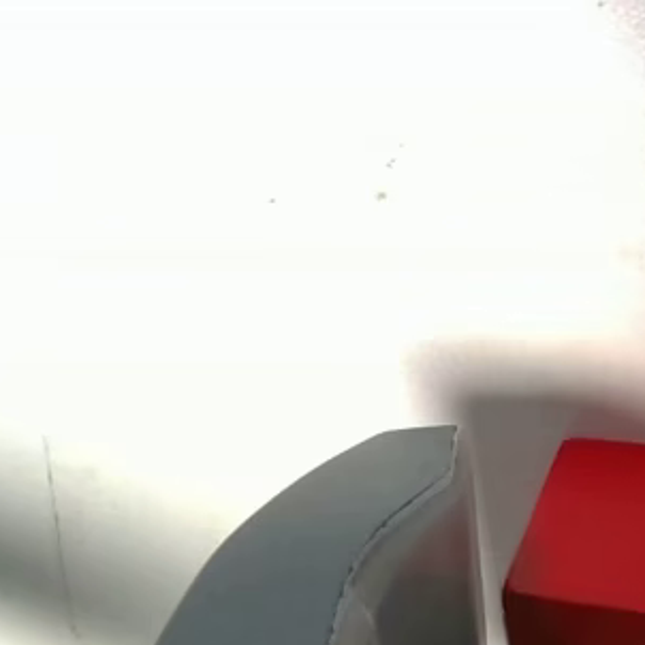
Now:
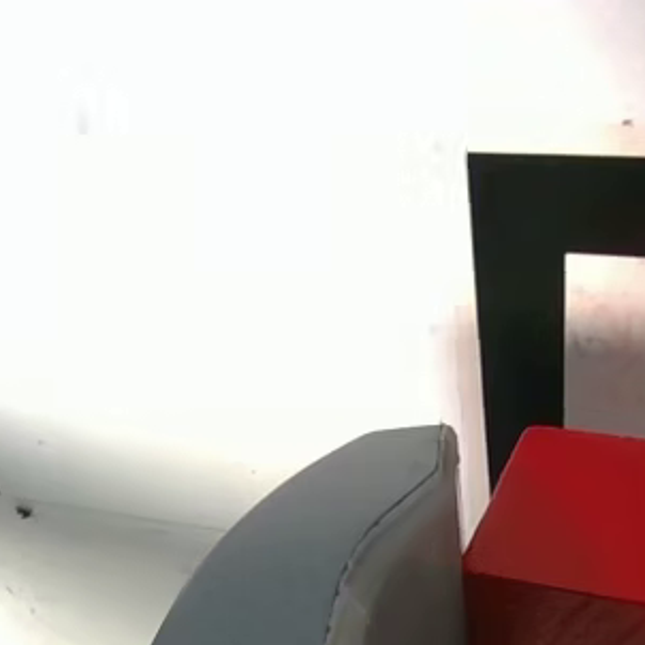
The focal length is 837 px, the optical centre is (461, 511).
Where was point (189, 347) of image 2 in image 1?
[89, 635]
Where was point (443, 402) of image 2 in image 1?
out of view
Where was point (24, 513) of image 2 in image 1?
out of view
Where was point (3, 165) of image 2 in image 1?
out of view
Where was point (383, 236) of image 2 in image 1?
out of view
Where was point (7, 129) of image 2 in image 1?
out of view
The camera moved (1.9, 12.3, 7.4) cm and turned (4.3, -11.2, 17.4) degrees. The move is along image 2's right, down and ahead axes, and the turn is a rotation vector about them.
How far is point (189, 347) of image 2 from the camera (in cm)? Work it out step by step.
Match in image 1: (89, 635)
Lens distortion: small
Without the rotation = (89, 635) rotated by (-4.3, 11.2, -17.4) degrees = (324, 768)
Parallax in y = 768 − 347 = 421 px
Pixels from centre = 768 − 511 = 257 px
Depth = (focal length × move down − pixels from centre × move ahead) / parallax = (837 × 12.3 − 257 × 7.4) / 421 = (10295.1 − 1901.8) / 421 = 8393.3 / 421 = 19.9 cm
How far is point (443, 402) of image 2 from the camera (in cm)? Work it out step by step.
Match in image 1: out of view, so can't triangulate
Depth by eye ≈ 18.8 cm
